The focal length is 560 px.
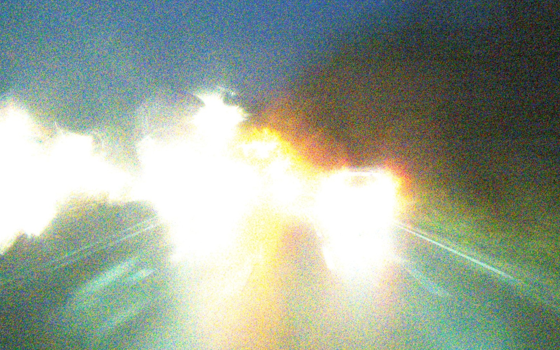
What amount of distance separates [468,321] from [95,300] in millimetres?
4688

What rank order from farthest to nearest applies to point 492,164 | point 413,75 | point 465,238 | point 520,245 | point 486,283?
point 413,75 > point 492,164 > point 465,238 > point 520,245 > point 486,283

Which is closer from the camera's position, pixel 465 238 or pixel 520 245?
pixel 520 245

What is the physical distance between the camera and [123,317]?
6.66 meters

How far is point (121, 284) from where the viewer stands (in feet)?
28.0

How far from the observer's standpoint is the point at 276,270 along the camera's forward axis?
9797mm

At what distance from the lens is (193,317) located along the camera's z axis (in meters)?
6.70

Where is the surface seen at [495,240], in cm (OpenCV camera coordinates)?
(575, 168, 1479)

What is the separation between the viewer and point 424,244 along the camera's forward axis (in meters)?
16.0

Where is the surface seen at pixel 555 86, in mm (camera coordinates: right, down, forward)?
(8780, -2676, 17609)

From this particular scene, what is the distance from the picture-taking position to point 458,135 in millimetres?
33514

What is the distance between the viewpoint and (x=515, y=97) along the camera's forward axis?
19010mm

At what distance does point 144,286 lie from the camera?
8801 millimetres

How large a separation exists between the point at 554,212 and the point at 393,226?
433cm

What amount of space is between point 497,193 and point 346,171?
9.19 m

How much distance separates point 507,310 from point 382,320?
1.77m

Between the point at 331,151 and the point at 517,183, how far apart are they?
10.4 metres

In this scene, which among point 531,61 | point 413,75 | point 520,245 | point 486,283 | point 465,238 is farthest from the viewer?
point 413,75

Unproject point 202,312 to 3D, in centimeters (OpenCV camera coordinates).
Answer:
(-91, 154, 668)

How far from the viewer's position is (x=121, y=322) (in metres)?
6.41

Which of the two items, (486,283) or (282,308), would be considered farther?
(486,283)

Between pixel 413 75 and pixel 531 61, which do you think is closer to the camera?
pixel 531 61

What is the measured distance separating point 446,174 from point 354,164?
16.6 m
